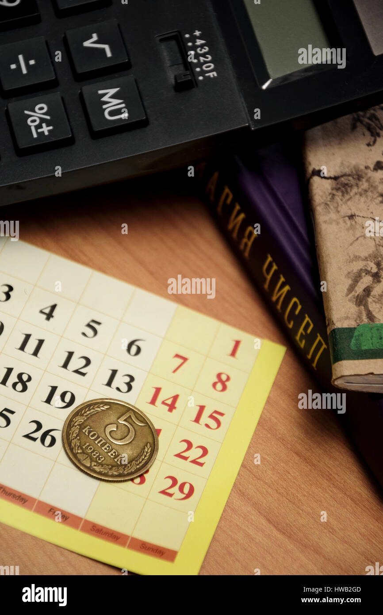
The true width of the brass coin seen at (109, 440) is 2.6 cm.
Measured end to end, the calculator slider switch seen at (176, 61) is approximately 1.5 cm.
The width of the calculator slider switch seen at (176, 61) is 0.6 cm.
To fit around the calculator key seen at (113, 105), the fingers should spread 1.5 cm.
